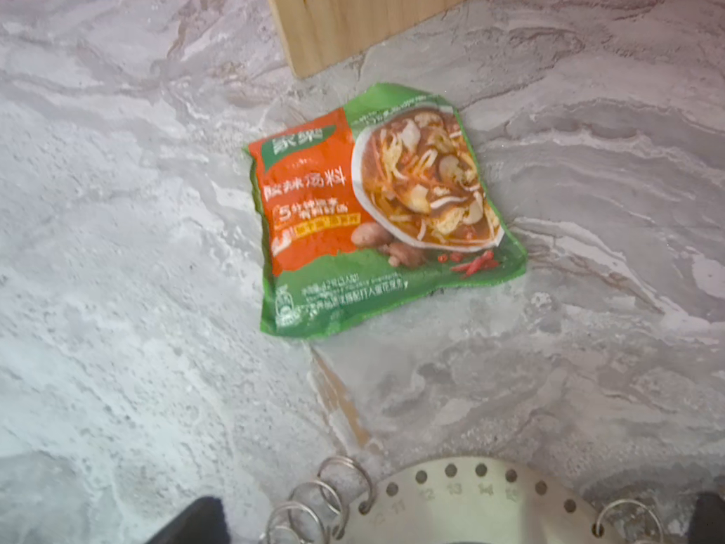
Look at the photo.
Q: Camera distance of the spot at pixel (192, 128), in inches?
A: It's about 12.4 inches away.
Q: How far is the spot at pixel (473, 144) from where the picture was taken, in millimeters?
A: Maybe 272 millimeters.
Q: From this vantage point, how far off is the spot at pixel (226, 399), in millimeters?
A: Estimated at 219 millimeters.
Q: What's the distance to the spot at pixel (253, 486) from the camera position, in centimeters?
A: The spot at pixel (253, 486) sits about 19.9 centimeters away.
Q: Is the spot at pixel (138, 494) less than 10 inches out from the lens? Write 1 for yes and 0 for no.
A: 1
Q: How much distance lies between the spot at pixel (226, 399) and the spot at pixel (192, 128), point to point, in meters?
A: The distance is about 0.171 meters.
